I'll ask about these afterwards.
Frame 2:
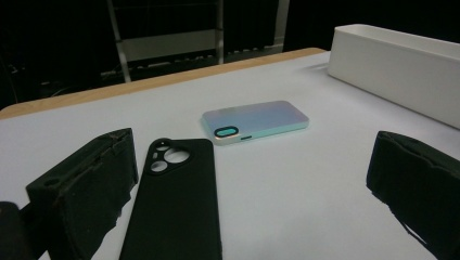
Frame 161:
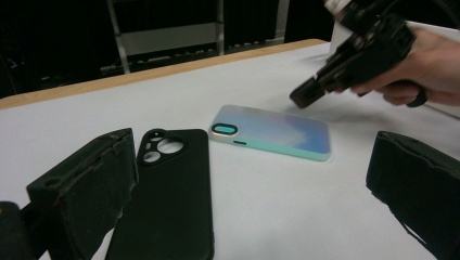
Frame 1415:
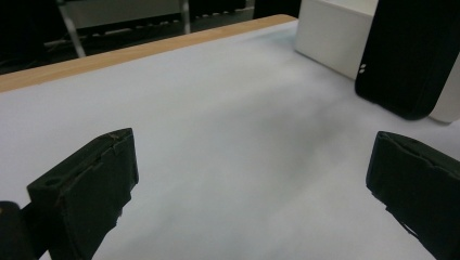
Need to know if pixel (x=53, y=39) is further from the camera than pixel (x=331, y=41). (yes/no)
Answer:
yes
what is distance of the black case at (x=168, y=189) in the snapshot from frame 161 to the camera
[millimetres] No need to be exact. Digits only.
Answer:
215
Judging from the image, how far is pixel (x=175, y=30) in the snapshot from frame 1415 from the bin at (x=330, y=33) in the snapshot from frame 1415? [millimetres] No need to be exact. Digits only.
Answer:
1962
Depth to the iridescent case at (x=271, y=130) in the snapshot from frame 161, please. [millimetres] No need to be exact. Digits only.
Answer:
300
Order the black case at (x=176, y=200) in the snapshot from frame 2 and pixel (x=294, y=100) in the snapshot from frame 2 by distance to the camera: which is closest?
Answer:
black case at (x=176, y=200) in the snapshot from frame 2
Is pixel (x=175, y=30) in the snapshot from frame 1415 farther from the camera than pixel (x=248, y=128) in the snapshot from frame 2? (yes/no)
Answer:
yes
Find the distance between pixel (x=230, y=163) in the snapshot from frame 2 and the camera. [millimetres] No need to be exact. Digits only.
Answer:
277
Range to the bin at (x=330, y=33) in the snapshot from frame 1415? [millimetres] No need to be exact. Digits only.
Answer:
359
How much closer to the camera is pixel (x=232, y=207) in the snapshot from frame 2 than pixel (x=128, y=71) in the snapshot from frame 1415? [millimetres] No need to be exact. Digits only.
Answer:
126
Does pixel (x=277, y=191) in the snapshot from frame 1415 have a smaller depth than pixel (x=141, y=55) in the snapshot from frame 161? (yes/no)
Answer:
yes
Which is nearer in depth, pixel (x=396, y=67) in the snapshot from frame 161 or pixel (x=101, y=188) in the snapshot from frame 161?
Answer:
pixel (x=101, y=188) in the snapshot from frame 161
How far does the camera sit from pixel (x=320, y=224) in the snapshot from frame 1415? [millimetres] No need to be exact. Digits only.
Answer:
191
